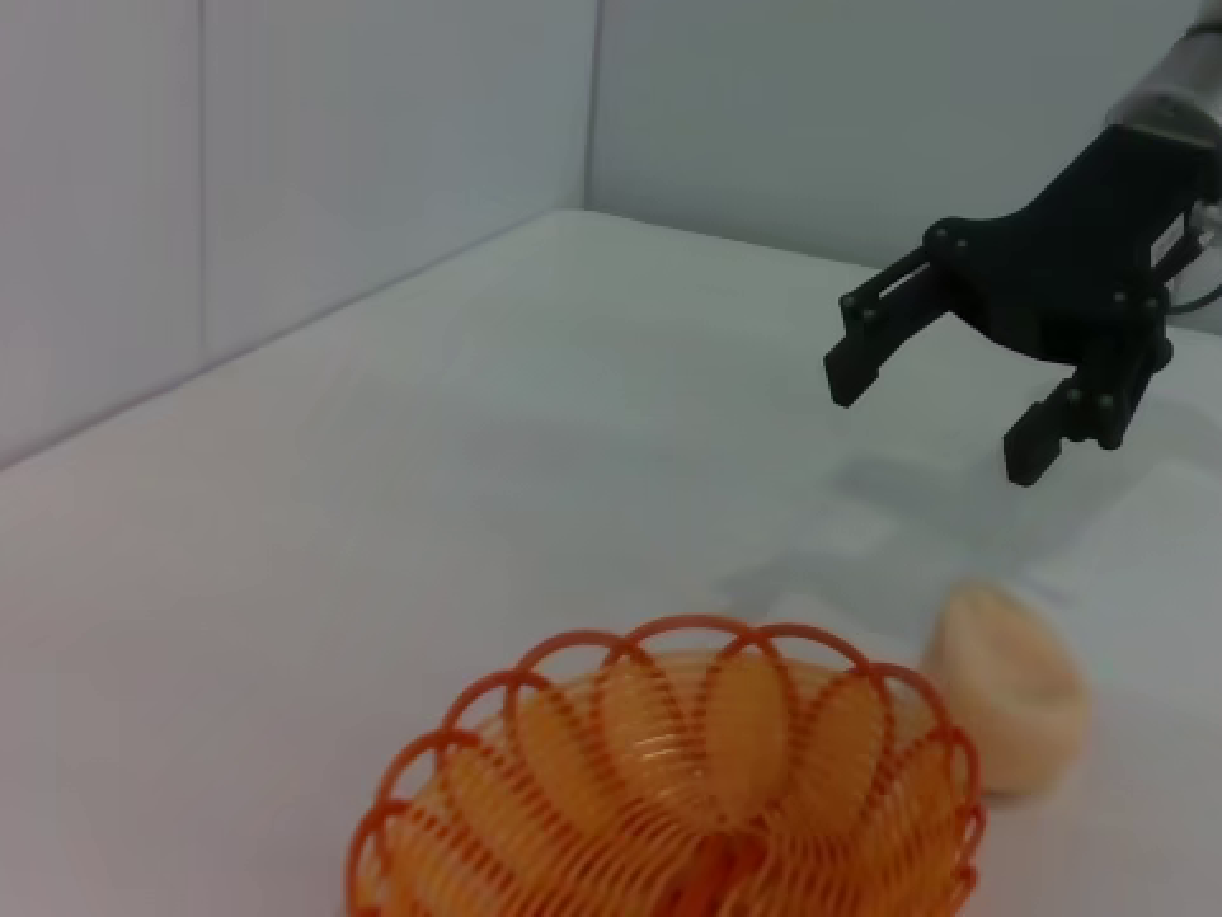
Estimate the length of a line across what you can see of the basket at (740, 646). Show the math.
Actual size ≈ 14.5 cm
Opposite edges: (389, 765), (979, 765)
Size in pixels = 979 - 389 = 590 px
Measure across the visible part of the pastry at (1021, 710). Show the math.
Actual size ≈ 6.3 cm
Opposite edges: (955, 585), (1058, 778)
Size in pixels = √((1058 - 955)² + (778 - 585)²) = 219 px
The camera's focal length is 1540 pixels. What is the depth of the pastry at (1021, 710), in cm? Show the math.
Depth = focal length × actual size / size in pixels = 1540 × 6.3 / 219 = 44.3 cm
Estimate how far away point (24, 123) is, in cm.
54.4
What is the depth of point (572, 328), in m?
0.795
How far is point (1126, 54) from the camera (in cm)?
89.6
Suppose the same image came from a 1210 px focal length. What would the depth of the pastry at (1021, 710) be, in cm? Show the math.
Depth = focal length × actual size / size in pixels = 1210 × 6.3 / 219 = 34.8 cm
